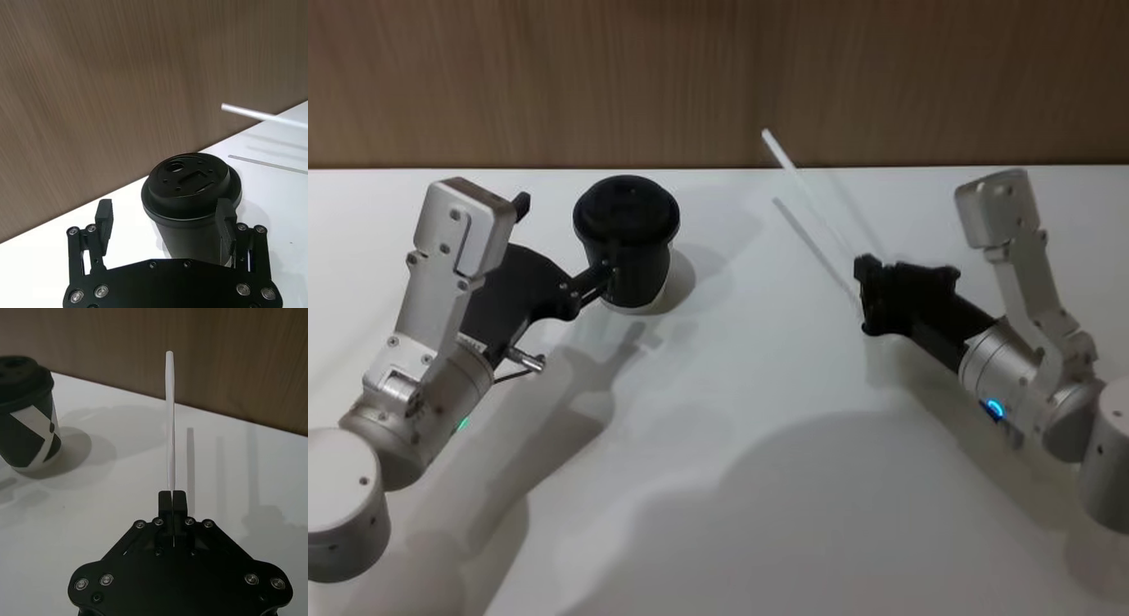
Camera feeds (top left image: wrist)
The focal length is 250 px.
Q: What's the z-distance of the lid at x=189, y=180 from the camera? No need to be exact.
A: Close to 20 centimeters.
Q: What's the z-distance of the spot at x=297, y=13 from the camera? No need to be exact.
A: Close to 44 centimeters.
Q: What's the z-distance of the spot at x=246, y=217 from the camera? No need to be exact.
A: Close to 28 centimeters.
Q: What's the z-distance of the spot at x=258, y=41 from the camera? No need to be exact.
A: Close to 43 centimeters.
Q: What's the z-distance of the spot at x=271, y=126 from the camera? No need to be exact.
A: Close to 47 centimeters.
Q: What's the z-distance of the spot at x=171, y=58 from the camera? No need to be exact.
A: Close to 37 centimeters.
